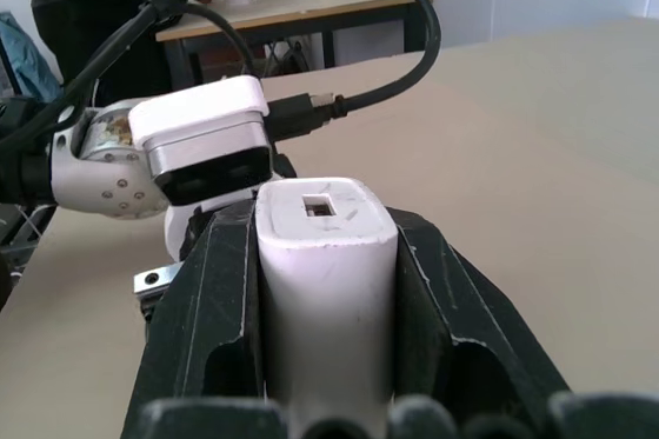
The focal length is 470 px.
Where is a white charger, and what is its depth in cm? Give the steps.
Location: (323, 279)
Endpoints: (265, 307), (393, 306)
Size in pixels = sqrt((393 - 265)^2 + (307 - 306)^2) = 128 px
Actual size: about 2.0 cm
Depth = focal length * actual size / size in pixels = 470 * 2.0 / 128 = 7.3 cm
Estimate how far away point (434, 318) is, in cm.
6.1
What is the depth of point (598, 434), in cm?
4.6
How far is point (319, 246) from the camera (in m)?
0.069
